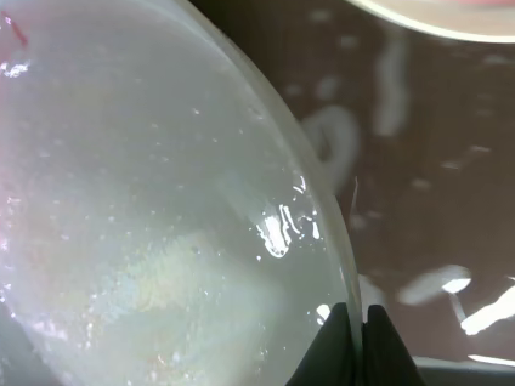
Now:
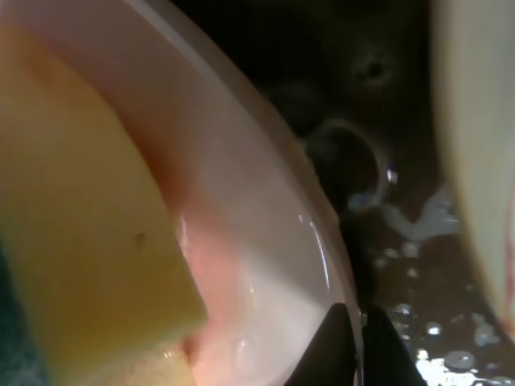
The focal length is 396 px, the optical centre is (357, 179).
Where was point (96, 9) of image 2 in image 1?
out of view
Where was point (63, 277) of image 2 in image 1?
out of view
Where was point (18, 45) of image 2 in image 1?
out of view
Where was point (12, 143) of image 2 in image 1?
out of view
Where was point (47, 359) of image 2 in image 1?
out of view
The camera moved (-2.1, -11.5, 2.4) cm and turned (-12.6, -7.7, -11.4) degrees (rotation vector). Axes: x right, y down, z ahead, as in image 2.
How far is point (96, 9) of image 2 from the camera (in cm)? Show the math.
In image 1: out of view, so can't triangulate
Estimated depth ≈ 7.6 cm
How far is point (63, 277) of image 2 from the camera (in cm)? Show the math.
In image 1: out of view, so can't triangulate
Estimated depth ≈ 6.5 cm
